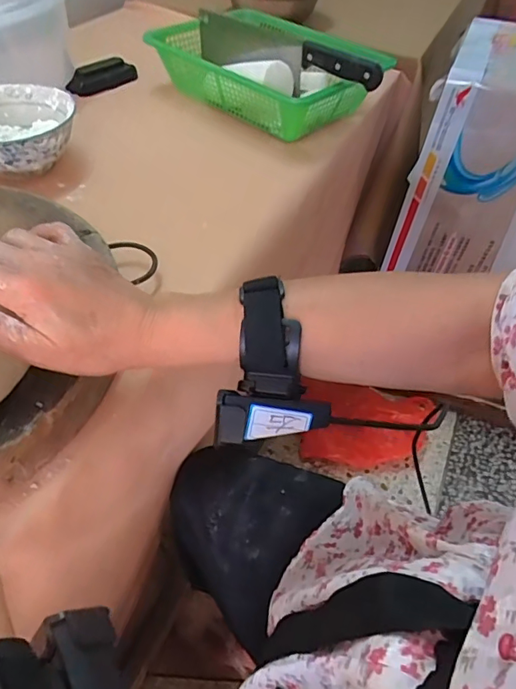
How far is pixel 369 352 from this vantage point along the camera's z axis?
291 millimetres

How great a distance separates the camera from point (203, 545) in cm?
53.7

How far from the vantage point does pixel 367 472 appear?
1.141m

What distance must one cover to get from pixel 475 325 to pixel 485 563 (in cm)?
14.4

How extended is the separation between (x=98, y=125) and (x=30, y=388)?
474 millimetres

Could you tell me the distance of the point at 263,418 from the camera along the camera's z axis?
1.026 feet

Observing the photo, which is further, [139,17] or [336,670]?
[139,17]

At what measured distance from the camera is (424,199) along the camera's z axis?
87.3cm

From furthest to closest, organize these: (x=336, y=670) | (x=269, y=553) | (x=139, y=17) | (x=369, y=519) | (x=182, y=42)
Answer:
(x=139, y=17)
(x=182, y=42)
(x=269, y=553)
(x=369, y=519)
(x=336, y=670)

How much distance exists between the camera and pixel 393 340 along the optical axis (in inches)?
11.21

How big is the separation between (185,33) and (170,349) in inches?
25.86

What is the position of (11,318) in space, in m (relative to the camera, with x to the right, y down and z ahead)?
(-0.139, -0.015, 0.279)

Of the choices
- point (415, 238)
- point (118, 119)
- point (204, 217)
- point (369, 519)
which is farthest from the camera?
point (415, 238)

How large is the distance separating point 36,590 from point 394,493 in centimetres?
90.3

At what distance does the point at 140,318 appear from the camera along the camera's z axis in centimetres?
30.1

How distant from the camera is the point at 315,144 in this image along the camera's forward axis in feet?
2.231

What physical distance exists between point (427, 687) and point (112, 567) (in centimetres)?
33.0

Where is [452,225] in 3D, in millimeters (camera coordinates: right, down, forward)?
(346, -211, 879)

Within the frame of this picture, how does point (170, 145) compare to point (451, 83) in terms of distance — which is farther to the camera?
point (451, 83)

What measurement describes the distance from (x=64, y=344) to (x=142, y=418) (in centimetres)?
13.4

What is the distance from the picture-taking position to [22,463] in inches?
12.30

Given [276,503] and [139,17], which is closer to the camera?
[276,503]

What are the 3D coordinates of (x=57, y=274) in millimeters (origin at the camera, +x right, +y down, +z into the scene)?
(-117, -40, 286)
